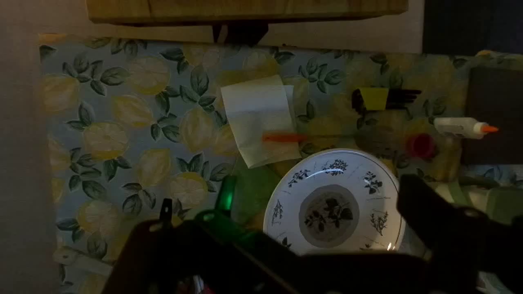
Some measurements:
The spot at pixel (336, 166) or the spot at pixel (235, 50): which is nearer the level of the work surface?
spot at pixel (235, 50)

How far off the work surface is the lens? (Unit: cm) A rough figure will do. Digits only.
62

